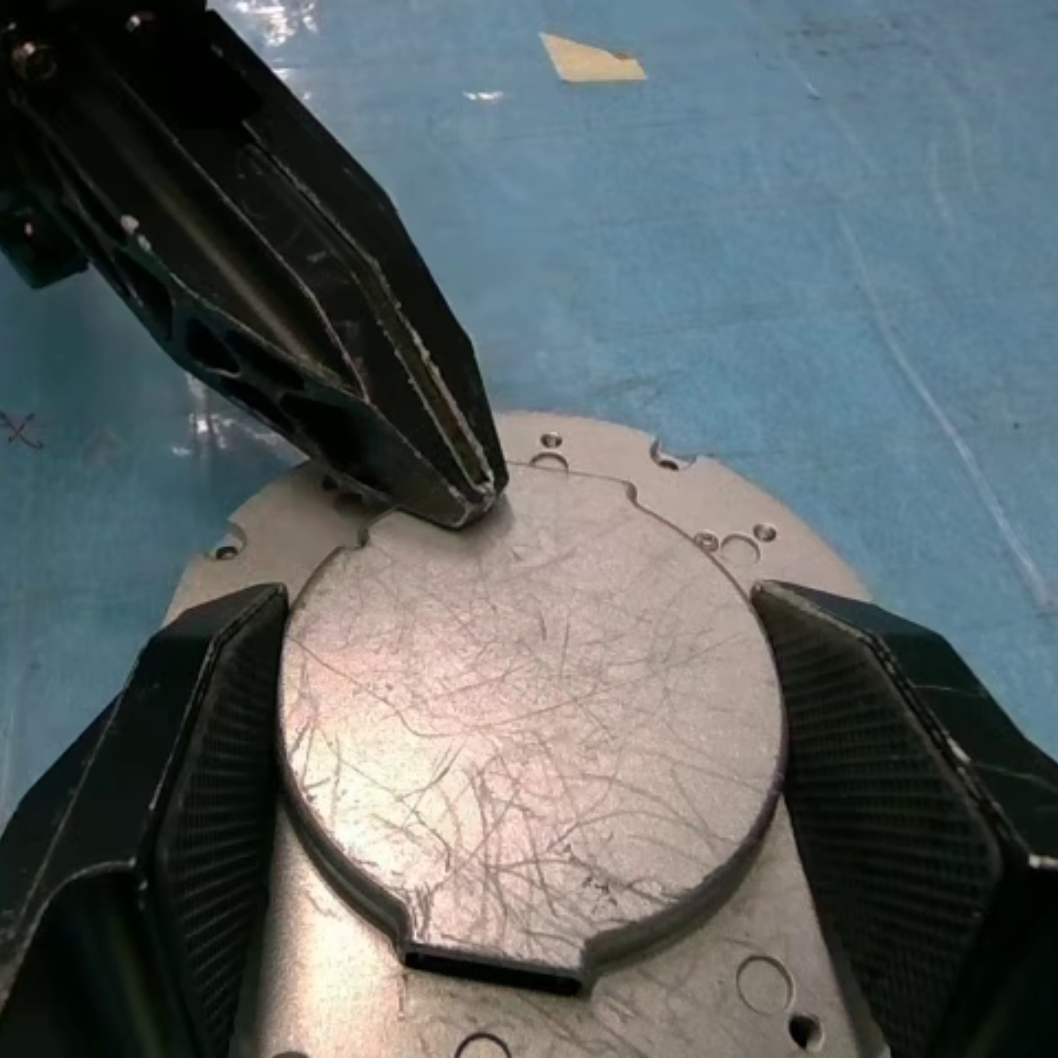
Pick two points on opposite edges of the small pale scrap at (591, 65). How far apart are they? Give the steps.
Actual size: about 2.9 cm
Endpoints: (547, 54), (643, 79)
Size in pixels = sqrt((643 - 547)^2 + (79 - 54)^2) = 99 px
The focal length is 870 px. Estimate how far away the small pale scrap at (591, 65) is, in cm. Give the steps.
Depth = focal length * actual size / size in pixels = 870 * 2.9 / 99 = 25.5 cm
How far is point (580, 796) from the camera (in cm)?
8.4
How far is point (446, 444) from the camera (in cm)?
9.7
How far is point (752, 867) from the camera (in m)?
0.08
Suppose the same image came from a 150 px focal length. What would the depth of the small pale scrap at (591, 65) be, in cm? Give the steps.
Depth = focal length * actual size / size in pixels = 150 * 2.9 / 99 = 4.4 cm
